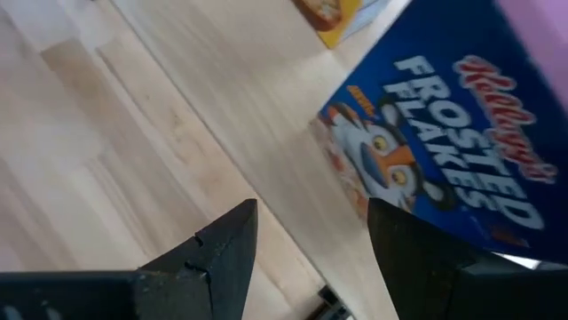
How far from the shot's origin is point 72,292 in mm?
36

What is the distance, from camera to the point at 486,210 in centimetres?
8.2

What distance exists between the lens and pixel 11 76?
27.7 cm

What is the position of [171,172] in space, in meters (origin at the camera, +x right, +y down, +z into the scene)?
(-0.119, 0.013, 0.291)

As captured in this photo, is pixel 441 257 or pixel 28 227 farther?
pixel 28 227

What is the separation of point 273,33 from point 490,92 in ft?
0.457

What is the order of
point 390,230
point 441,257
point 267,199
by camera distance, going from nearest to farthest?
point 441,257, point 390,230, point 267,199

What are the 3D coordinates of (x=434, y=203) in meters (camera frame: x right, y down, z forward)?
(0.051, 0.015, 0.101)

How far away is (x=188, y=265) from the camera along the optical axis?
60mm

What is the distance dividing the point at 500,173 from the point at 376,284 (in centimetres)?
11.2

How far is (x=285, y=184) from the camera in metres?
0.162

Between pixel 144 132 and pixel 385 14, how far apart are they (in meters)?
0.245

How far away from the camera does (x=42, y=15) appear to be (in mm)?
291

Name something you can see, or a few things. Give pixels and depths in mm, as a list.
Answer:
- blue box (444, 160): 88 mm

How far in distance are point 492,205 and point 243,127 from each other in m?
0.121

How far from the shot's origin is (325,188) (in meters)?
0.166

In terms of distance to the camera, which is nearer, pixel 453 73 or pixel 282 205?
pixel 453 73

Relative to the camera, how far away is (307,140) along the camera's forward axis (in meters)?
0.168
